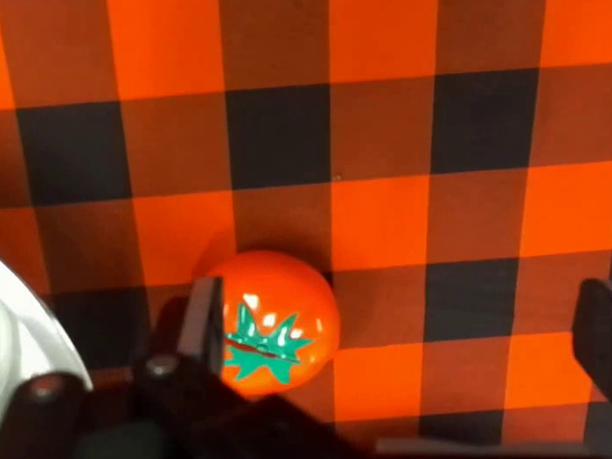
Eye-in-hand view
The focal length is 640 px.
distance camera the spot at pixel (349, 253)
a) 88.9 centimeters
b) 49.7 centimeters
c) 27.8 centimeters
c
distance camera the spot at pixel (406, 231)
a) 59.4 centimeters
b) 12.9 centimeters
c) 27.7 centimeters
c
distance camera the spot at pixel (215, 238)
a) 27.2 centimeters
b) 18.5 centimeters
a
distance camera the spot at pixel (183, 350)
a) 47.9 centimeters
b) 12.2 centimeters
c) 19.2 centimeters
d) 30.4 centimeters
b
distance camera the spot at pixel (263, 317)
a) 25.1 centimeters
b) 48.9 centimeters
a
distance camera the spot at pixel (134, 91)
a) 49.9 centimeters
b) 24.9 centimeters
b
